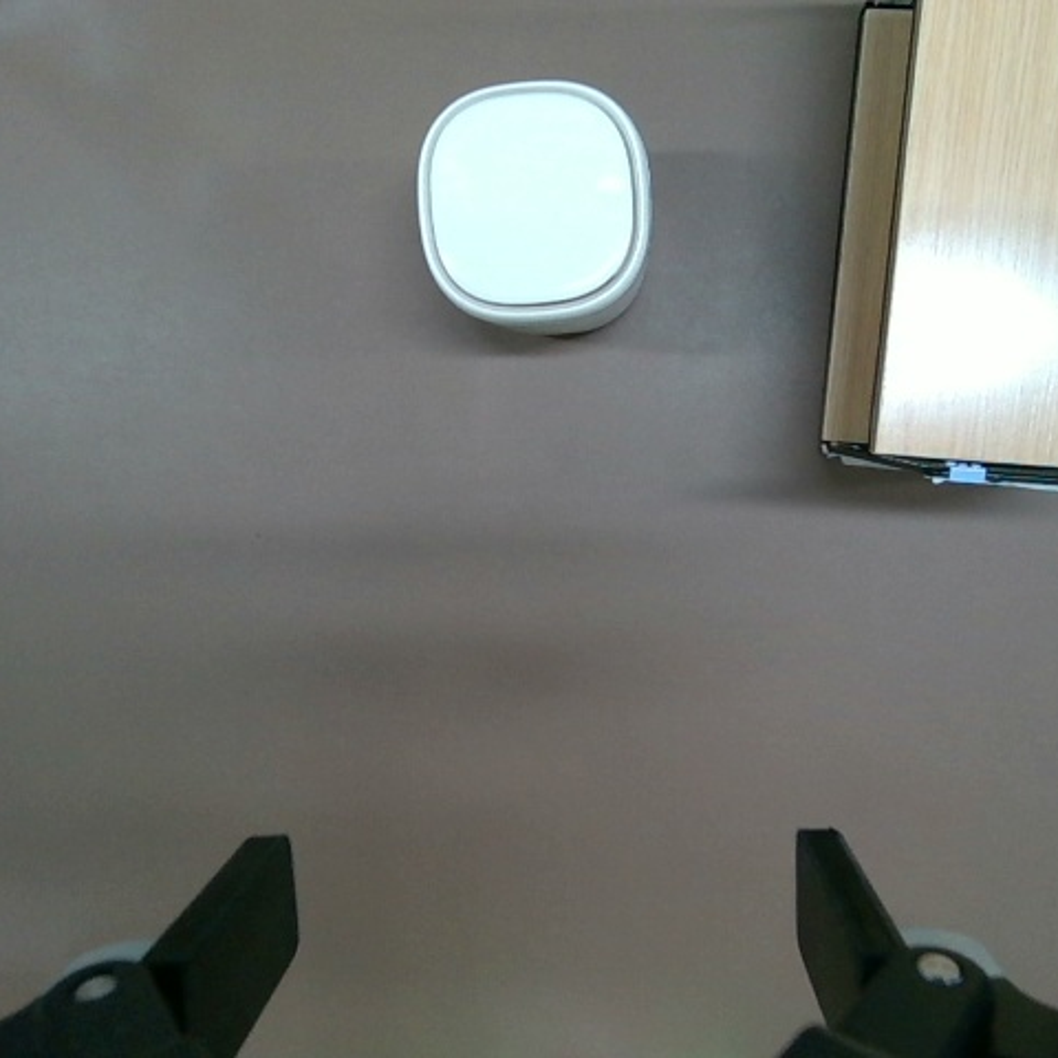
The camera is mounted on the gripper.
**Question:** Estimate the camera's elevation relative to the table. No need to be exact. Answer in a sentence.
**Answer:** It's 63 centimeters up.

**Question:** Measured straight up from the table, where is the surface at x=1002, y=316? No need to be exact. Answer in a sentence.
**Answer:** Its height is 16 centimeters.

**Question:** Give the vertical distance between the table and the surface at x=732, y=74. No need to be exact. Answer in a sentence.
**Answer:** Its height is 0 centimeters.

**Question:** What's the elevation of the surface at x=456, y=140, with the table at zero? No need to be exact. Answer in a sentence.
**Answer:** Its height is 14 centimeters.

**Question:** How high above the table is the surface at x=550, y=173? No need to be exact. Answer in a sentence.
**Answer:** It's 14 centimeters up.

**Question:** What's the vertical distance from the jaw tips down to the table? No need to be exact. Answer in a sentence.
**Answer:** I'd estimate 48 centimeters.

